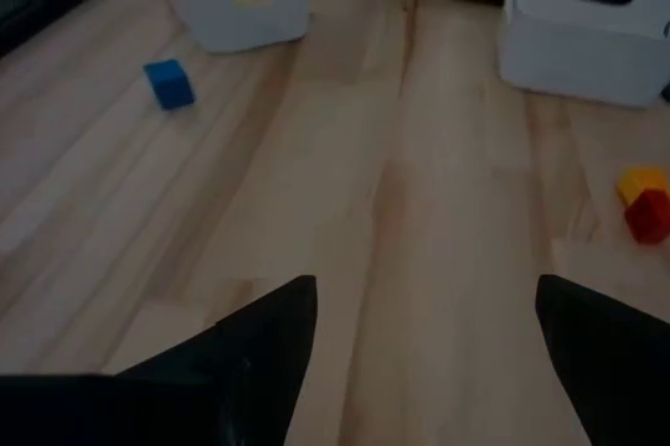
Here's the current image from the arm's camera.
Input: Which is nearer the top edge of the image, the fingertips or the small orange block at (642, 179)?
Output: the small orange block at (642, 179)
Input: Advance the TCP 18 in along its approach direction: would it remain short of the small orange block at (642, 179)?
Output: no
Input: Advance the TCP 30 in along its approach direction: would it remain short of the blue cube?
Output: no
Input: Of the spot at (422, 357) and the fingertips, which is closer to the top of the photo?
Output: the fingertips
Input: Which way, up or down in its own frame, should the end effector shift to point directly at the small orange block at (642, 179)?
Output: down
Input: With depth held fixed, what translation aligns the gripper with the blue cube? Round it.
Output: left 8 in and up 2 in
